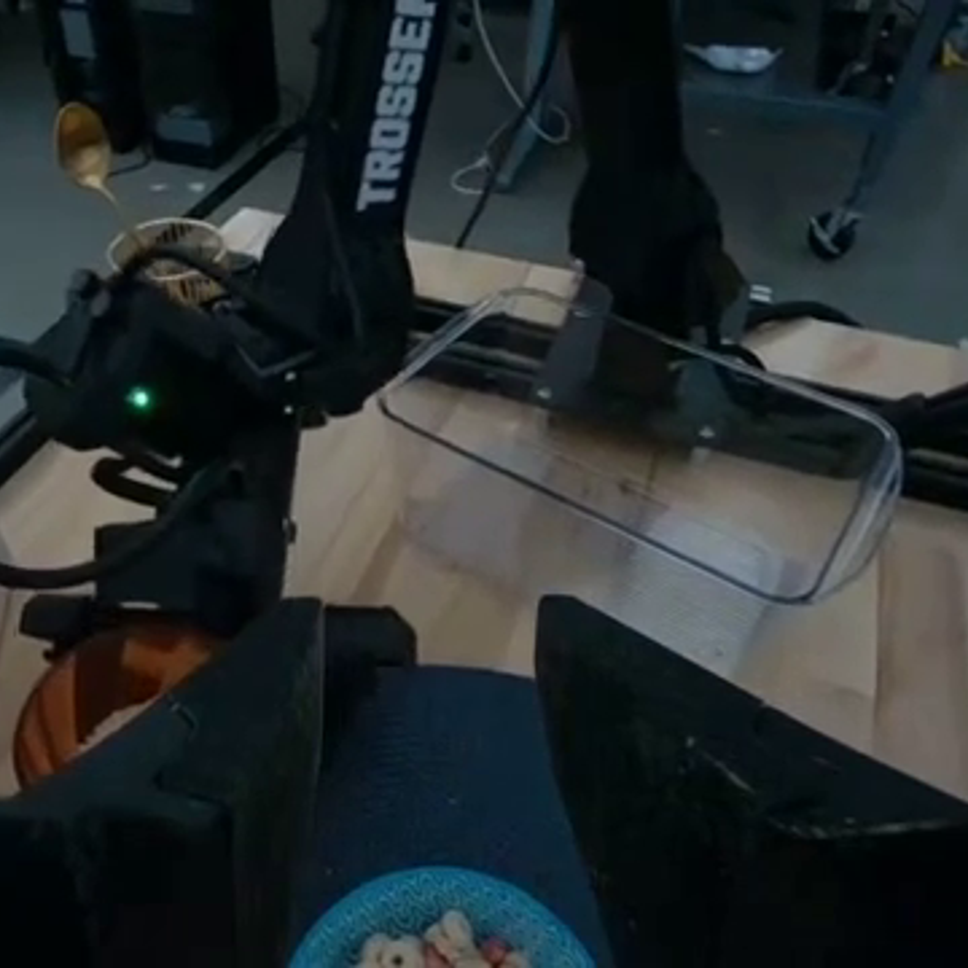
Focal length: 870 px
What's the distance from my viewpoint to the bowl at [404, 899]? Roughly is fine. 33 centimetres
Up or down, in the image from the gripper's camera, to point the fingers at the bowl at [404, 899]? Down
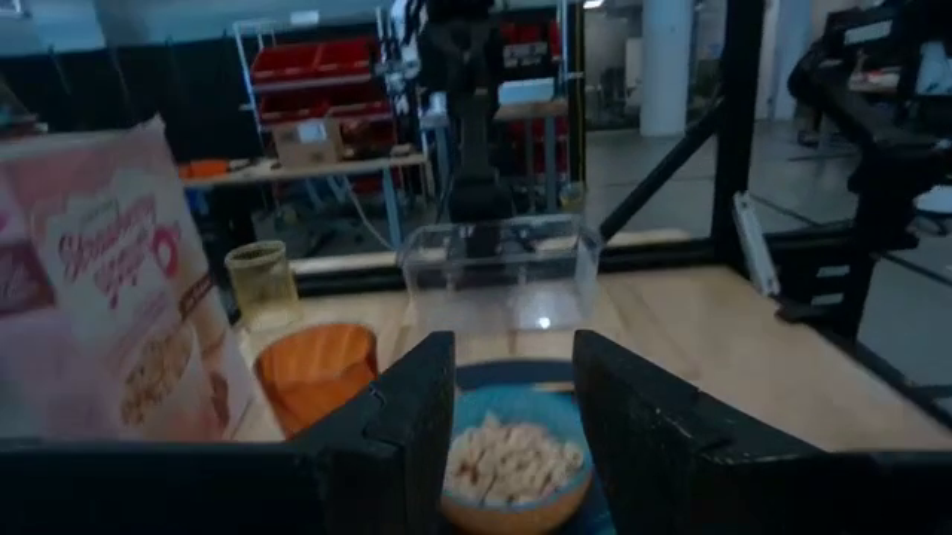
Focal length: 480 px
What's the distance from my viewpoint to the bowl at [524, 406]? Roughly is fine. 38 centimetres
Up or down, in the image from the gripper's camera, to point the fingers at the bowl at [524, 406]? Down
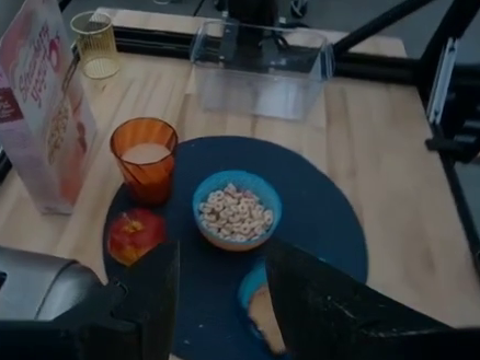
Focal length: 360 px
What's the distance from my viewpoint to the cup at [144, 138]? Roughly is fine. 53 centimetres
